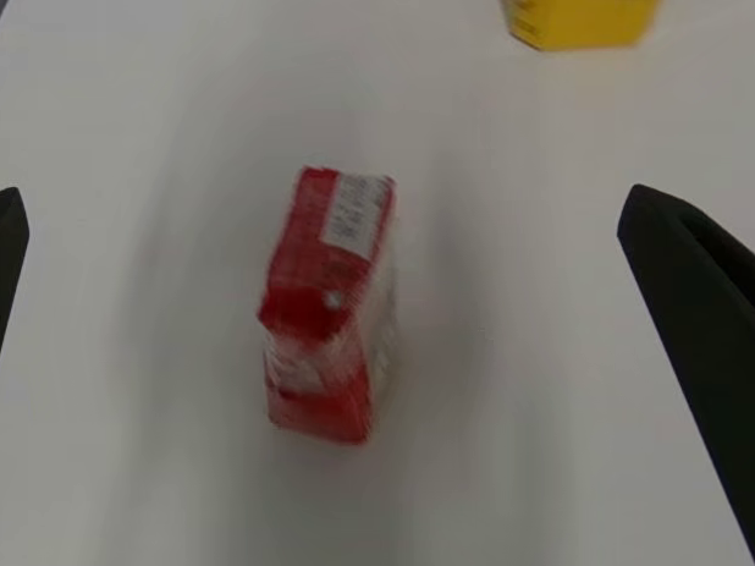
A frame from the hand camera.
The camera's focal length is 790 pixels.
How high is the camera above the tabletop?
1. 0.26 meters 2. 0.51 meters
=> 1
